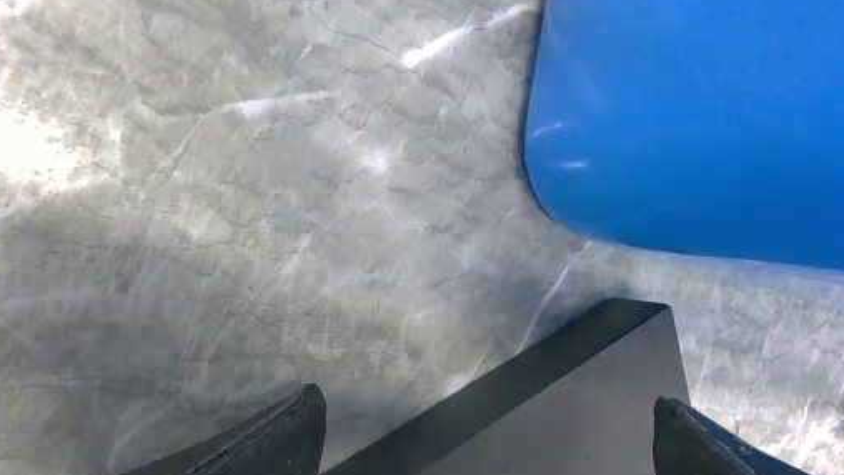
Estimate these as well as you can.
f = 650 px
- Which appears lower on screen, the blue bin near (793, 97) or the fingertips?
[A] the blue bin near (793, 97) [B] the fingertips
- B
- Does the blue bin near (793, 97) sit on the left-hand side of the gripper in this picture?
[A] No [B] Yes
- A
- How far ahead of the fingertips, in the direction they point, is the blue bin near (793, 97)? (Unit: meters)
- 0.016 m
